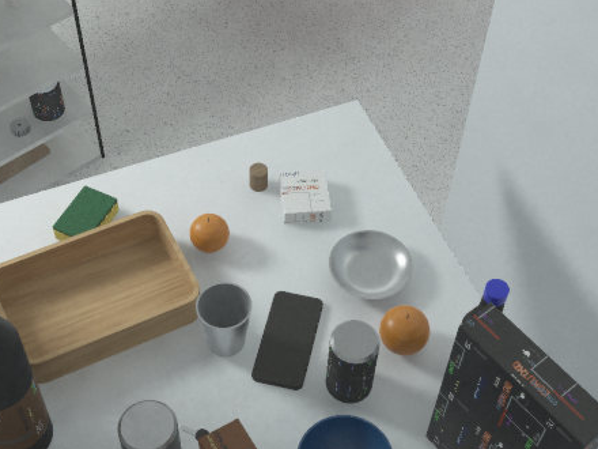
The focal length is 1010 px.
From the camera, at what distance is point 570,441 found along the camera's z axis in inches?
42.59

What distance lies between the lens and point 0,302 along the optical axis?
148.7 cm

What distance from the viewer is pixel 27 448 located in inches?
51.72

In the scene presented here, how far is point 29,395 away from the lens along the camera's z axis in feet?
4.075

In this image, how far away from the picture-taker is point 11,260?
1468mm

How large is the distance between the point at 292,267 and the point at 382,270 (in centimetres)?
13.7

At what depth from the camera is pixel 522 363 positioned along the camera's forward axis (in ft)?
3.678

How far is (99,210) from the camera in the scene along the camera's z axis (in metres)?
1.560

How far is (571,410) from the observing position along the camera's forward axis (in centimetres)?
108.8

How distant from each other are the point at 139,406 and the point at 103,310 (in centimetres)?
24.6

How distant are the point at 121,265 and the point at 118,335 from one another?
152mm

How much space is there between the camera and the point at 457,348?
3.872ft

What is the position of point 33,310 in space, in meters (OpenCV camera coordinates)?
(-0.386, 0.125, 1.480)

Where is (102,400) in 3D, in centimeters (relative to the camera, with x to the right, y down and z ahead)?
(-27.0, 24.3, 140.0)

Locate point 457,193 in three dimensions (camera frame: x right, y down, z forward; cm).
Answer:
(32.9, -6.3, 210.2)
